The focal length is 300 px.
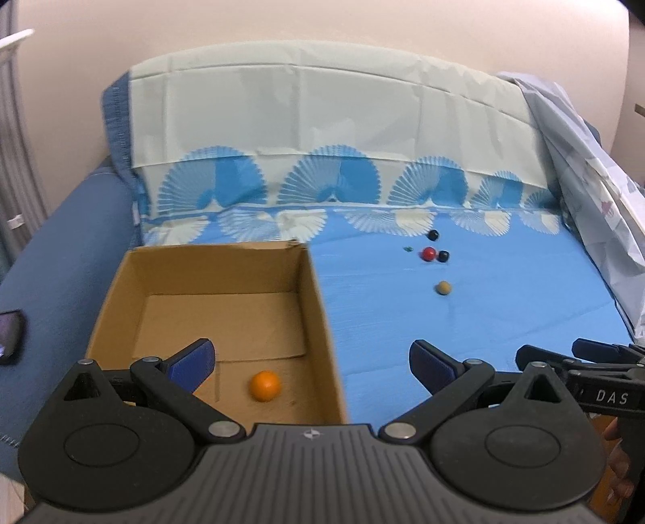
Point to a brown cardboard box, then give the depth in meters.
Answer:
(323, 306), 0.353 meters

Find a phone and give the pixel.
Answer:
(8, 337)

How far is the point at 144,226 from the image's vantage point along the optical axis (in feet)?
2.112

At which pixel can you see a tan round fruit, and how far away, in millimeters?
[442,287], 559 millimeters

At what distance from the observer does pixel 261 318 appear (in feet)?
1.508

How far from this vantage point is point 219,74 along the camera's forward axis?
543 millimetres

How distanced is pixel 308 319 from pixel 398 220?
0.436m

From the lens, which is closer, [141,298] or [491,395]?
[491,395]

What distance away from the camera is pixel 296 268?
47.3 cm

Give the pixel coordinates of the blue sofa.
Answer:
(61,258)

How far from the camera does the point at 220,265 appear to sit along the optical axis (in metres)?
0.451

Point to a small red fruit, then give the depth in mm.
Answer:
(428, 253), 628 mm

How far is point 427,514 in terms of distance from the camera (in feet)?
0.114

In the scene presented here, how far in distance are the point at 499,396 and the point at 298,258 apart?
15.52 inches

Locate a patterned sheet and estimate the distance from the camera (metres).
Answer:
(464, 335), 0.484 metres

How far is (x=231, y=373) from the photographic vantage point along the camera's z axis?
0.384 m

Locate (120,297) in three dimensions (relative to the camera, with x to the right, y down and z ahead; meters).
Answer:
(-0.275, 0.040, 0.360)

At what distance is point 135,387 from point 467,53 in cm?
113.9

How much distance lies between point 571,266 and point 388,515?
97.8 centimetres

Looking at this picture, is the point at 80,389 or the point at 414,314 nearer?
the point at 80,389

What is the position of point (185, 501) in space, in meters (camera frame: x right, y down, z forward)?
(-0.022, 0.040, 0.036)

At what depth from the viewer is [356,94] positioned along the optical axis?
0.628m

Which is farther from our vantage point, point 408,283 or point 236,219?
point 236,219
